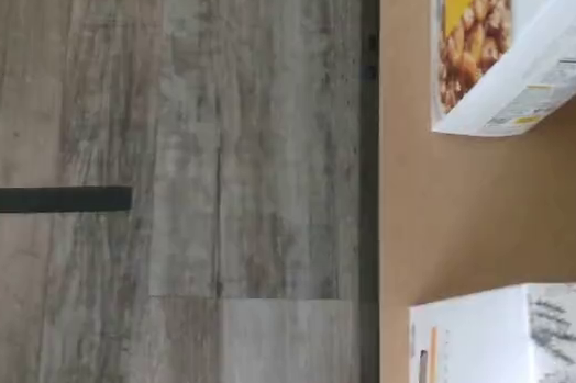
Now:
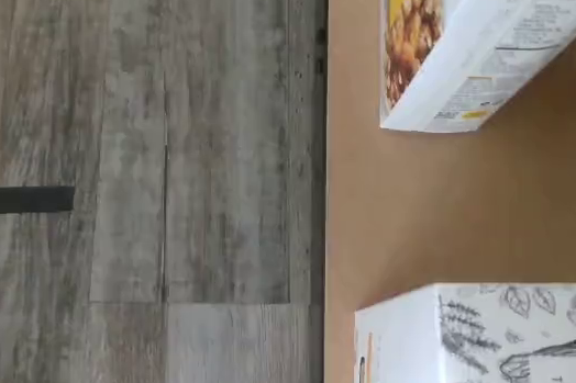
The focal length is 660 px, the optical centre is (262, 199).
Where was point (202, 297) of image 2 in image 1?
[255, 294]
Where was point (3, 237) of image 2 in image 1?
[66, 235]
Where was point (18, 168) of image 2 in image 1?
[78, 169]
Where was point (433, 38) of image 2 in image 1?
[499, 51]
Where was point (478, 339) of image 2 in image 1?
[564, 334]
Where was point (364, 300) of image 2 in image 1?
[419, 296]
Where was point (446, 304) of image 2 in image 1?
[534, 302]
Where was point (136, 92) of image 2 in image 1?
[189, 96]
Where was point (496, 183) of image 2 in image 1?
[543, 185]
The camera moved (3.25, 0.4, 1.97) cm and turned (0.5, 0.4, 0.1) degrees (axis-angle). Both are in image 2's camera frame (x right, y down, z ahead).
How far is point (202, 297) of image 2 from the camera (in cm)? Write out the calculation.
Same point in image 1: (255, 294)
Lens distortion: small
Corrected for the turn = (255, 294) rotated by (-0.5, -0.4, -0.1) degrees = (251, 300)
Parallax in x = 251 - 202 = 49 px
Pixels from centre = 251 - 262 = -11 px
Depth = (focal length × move right - pixels from centre × move ahead) / parallax = (660 × 3.25 - (-11) × 1.97) / 49 = (2145 - (-21.67)) / 49 = 2166.67 / 49 = 44.2 cm
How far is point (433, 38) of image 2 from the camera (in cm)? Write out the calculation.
Same point in image 1: (499, 51)
Lens distortion: small
Corrected for the turn = (499, 51) rotated by (-0.5, -0.4, -0.1) degrees = (493, 57)
Parallax in x = 493 - 433 = 60 px
Pixels from centre = 493 - 262 = 231 px
Depth = (focal length × move right - pixels from centre × move ahead) / parallax = (660 × 3.25 - 231 × 1.97) / 60 = (2145 - 455.07) / 60 = 1689.93 / 60 = 28.2 cm
